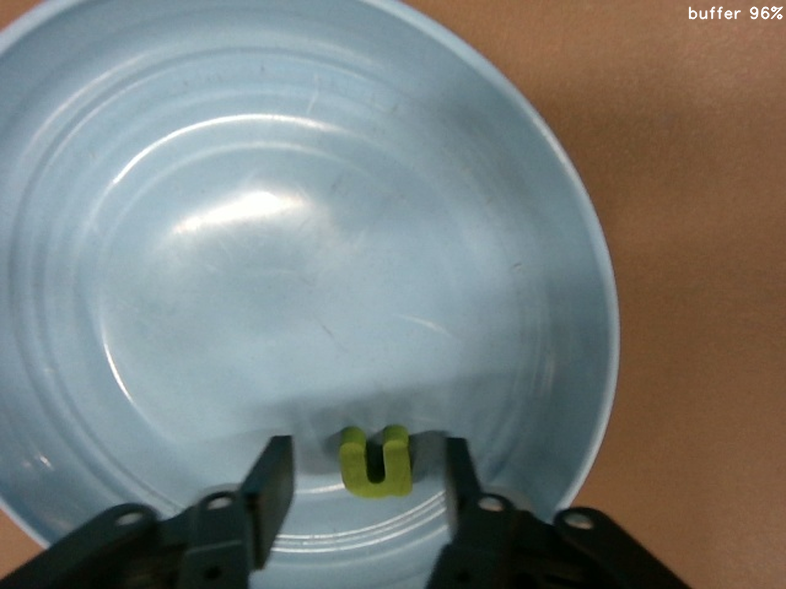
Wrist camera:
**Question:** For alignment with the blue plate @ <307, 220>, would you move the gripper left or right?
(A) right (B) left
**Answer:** B

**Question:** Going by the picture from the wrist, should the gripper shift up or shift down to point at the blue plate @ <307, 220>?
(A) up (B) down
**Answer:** A

